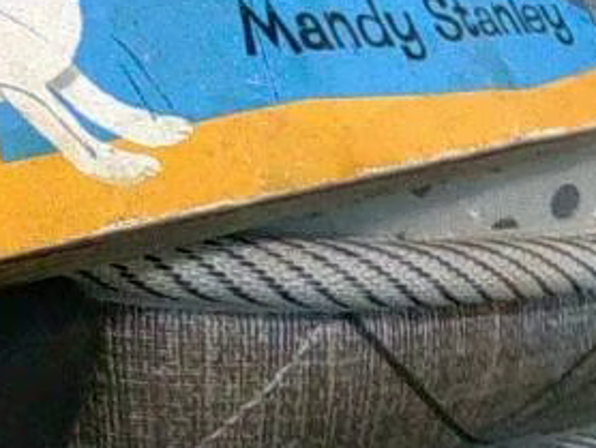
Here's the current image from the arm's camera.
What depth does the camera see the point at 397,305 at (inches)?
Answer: about 4.4 inches
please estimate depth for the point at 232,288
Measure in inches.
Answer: about 4.0 inches
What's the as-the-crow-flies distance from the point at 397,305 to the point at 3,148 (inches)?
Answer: about 2.0 inches
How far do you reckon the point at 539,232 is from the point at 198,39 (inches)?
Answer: about 2.5 inches
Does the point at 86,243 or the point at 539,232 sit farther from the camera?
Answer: the point at 539,232
